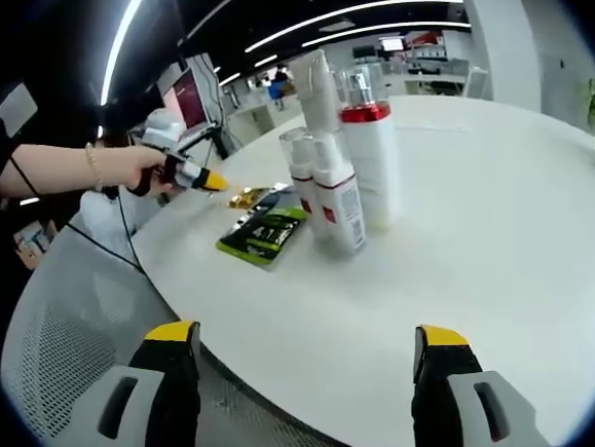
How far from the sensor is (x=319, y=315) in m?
0.172

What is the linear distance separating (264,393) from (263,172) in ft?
1.424

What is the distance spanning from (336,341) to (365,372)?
0.114 ft

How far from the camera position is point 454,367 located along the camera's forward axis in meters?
0.052

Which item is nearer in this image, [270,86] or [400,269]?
[400,269]

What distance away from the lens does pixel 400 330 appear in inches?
5.39

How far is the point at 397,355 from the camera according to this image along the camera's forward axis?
12.3cm

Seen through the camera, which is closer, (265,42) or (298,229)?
(298,229)

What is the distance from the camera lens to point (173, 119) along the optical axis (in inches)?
12.06

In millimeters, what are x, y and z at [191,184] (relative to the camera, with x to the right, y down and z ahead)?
(-185, -69, 344)

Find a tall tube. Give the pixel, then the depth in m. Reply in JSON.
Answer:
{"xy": [315, 86], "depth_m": 0.164}

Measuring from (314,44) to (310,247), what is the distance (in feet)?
20.354

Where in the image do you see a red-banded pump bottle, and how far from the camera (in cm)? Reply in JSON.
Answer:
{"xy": [372, 150], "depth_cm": 16.7}

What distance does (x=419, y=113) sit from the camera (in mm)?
545

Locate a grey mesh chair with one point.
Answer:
(59, 350)

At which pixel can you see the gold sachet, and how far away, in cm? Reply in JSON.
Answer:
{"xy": [250, 194], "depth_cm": 40.2}

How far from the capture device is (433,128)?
1.369ft

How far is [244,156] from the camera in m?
0.660

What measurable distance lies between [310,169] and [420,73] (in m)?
3.069

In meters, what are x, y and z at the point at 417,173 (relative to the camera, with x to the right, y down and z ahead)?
(0.184, -0.078, 0.291)

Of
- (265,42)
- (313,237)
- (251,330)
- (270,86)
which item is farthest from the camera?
(265,42)
